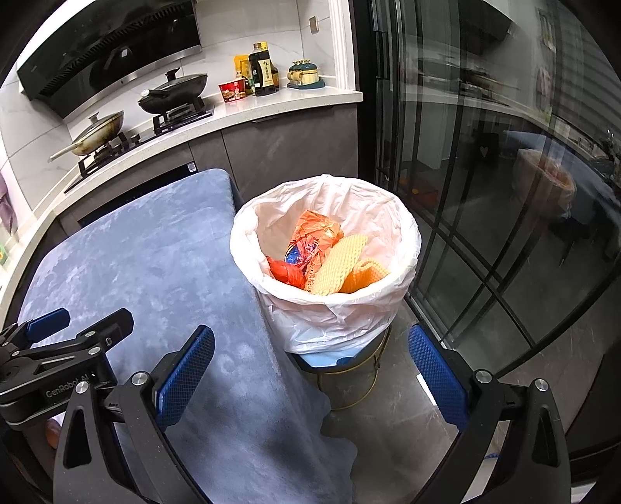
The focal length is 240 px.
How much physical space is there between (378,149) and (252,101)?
0.562 metres

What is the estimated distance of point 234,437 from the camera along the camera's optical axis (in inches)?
6.05

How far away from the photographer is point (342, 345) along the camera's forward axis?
309 millimetres

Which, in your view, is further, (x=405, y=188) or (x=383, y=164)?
(x=383, y=164)

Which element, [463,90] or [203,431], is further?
[463,90]

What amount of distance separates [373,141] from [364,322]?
0.864 metres

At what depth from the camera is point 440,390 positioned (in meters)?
0.074

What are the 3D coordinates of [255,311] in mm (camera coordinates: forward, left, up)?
(242, 59, -53)

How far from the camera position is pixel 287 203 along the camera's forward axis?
0.402 meters

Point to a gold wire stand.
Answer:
(349, 383)

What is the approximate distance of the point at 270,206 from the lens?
0.378 m

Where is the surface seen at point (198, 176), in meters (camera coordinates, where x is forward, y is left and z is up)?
(0.475, 0.253, 0.188)

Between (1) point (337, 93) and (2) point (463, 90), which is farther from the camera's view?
(1) point (337, 93)

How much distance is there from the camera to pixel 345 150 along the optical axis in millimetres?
891

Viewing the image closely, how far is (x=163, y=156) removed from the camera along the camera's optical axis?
0.649 m

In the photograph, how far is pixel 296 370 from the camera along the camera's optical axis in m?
0.286

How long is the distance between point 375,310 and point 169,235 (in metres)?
0.327

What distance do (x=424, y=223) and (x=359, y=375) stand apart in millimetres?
616

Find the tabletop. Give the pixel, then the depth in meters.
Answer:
(155, 264), 0.298 meters
